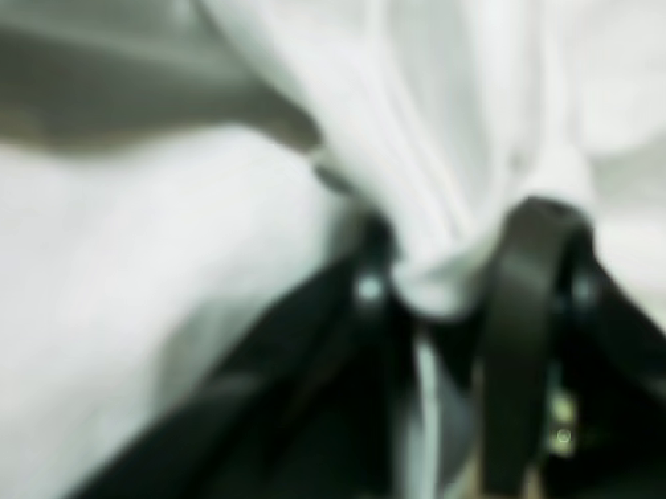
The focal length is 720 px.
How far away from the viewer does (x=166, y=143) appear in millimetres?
154

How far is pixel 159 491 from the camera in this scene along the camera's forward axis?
66mm

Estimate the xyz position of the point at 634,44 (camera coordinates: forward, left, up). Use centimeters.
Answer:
(18.3, -8.0, 5.5)

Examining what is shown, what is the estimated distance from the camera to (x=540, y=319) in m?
0.09

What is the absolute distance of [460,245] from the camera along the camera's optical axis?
0.10 metres

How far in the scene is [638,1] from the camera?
0.19 m

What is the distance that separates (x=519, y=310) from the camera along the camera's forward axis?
0.304 ft

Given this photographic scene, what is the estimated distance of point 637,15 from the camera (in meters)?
0.19

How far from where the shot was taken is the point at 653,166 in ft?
0.60

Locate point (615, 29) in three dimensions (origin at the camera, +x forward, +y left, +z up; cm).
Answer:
(18.3, -7.4, 5.8)

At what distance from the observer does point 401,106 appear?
0.12 meters
